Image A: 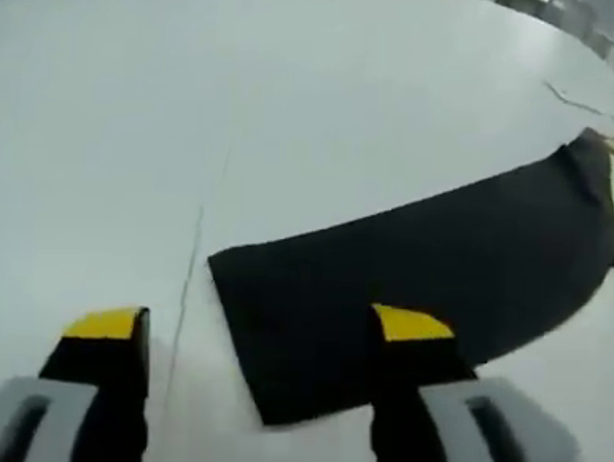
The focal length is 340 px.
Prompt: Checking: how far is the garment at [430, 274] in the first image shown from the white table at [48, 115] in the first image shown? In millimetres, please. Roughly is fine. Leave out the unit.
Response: 317

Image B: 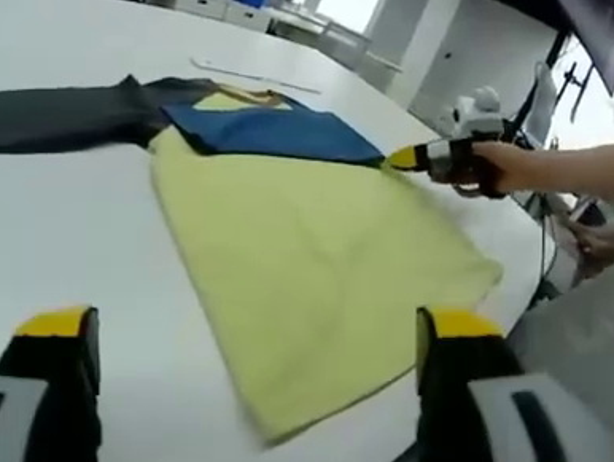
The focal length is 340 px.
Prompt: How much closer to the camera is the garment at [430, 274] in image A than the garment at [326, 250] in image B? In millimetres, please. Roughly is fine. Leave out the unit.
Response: 103

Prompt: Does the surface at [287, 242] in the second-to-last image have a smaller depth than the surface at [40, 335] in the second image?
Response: no

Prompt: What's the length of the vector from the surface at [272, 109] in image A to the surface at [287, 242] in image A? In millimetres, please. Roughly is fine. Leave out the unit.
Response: 126

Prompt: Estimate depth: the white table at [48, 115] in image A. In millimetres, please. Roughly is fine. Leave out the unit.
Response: 215

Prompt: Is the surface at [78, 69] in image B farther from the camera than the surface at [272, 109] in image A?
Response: yes

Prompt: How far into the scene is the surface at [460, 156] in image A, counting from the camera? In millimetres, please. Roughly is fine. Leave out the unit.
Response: 242

